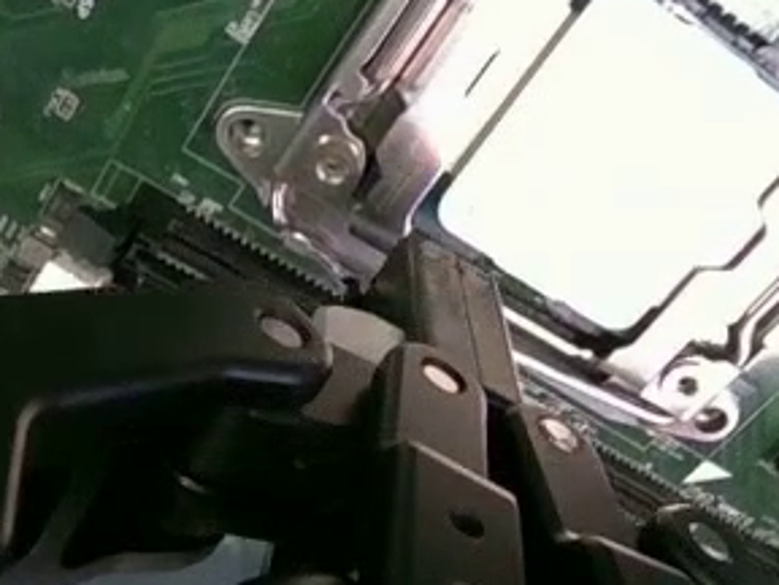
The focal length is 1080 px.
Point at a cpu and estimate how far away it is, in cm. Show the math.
Pixel: (639, 139)
Opposite edges: (544, 290), (721, 41)
Span in the image = √((721 - 544)² + (290 - 41)²) = 305 px
True span ≈ 4.3 cm
Depth = focal length × true span / span in the image = 1080 × 4.3 / 305 = 15.2 cm
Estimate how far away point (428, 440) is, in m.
0.105
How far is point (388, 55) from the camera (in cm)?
14.9
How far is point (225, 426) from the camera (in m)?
0.106
